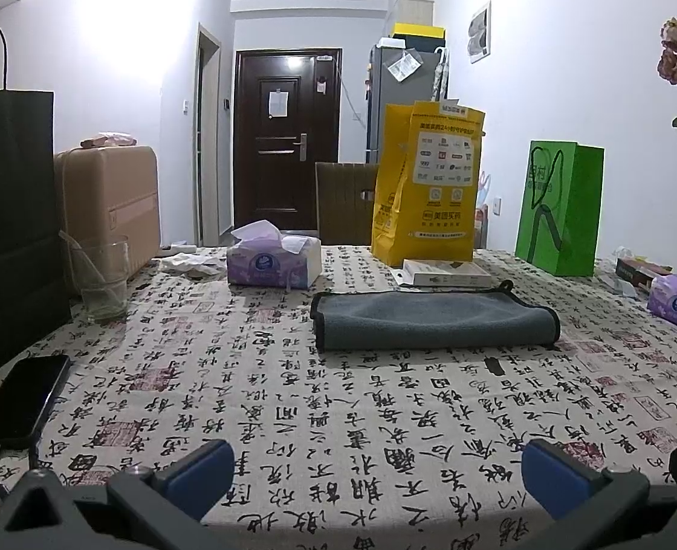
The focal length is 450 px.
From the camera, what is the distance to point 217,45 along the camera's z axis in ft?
13.23

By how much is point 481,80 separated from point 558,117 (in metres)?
1.02

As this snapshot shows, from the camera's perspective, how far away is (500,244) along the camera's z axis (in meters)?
2.22

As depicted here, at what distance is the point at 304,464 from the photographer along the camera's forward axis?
302mm

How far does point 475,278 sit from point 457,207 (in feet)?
0.54

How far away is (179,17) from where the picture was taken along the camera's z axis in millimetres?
2862

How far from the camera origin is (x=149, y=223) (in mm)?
820

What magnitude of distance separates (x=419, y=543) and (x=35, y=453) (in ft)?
1.00

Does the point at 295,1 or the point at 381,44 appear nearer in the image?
the point at 381,44

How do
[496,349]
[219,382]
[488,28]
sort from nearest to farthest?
[219,382] < [496,349] < [488,28]

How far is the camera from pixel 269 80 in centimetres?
476.0

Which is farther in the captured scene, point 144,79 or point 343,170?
point 144,79

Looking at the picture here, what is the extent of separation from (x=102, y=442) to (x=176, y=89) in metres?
3.32

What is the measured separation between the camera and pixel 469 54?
259.6 centimetres

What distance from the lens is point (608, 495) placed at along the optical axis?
2.76 inches

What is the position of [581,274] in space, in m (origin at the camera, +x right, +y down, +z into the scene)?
(0.490, -0.013, 0.823)

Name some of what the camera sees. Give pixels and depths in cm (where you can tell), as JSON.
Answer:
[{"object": "black phone", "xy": [22, 392], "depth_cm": 35.7}, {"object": "grey towel", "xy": [433, 321], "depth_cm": 53.2}, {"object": "patterned tablecloth", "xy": [358, 413], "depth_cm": 36.8}, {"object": "glass", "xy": [98, 279]}]

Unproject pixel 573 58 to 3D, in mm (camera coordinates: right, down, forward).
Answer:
(839, -841, 1381)
